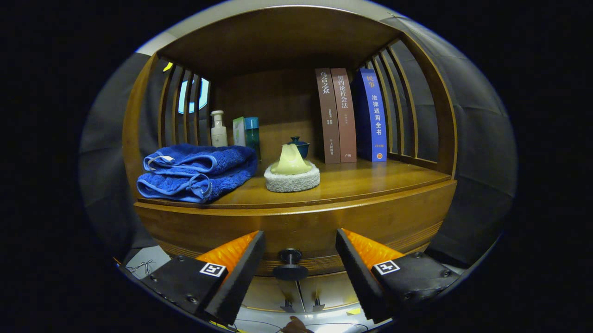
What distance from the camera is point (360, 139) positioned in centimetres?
36.3

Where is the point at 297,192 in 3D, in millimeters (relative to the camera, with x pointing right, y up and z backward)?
(-3, -26, -174)

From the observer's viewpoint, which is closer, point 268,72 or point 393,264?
point 393,264

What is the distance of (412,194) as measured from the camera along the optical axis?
0.133 metres

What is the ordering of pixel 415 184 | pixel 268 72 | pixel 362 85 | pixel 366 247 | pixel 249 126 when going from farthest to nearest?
pixel 268 72
pixel 249 126
pixel 362 85
pixel 415 184
pixel 366 247

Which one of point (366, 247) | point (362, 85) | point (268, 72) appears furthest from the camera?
point (268, 72)

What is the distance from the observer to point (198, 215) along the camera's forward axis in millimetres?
125

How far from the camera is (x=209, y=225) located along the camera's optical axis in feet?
0.418

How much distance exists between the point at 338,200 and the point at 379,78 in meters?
0.405

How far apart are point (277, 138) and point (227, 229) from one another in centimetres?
39.0

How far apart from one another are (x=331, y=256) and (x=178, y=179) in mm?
205

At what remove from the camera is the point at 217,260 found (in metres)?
0.077

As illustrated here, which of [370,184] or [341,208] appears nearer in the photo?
[341,208]

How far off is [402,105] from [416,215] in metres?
0.286

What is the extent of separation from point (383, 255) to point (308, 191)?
0.114m

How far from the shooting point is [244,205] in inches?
5.65

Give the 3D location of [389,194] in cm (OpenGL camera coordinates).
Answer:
(9.9, -2.8, -14.5)

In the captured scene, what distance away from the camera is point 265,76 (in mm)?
408

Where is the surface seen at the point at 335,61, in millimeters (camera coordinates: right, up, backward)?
(114, 414, -351)

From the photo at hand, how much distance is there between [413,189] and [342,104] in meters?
0.248

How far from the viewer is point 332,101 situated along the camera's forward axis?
289 mm

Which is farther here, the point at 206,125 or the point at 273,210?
the point at 206,125

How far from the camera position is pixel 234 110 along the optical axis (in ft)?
1.436
